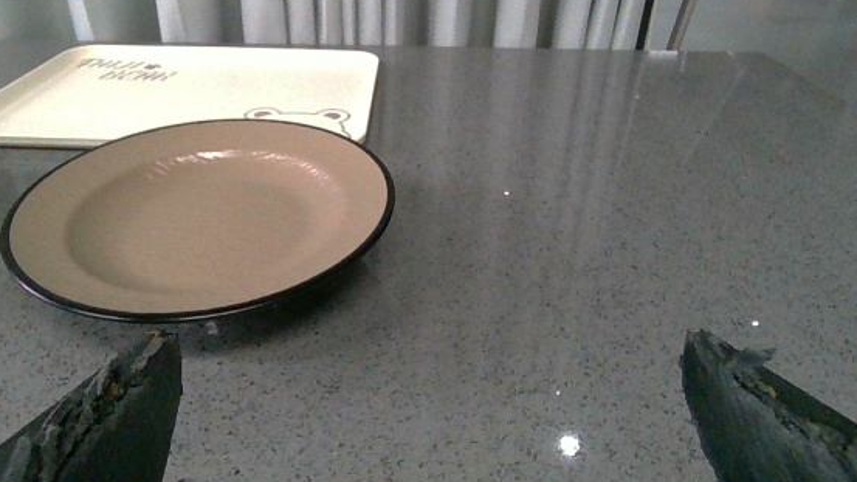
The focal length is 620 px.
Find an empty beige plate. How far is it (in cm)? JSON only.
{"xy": [72, 278], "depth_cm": 31.4}
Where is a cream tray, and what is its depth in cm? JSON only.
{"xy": [101, 101], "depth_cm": 63.1}
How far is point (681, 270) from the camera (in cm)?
38.6
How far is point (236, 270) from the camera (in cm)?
35.4
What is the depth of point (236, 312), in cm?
28.3
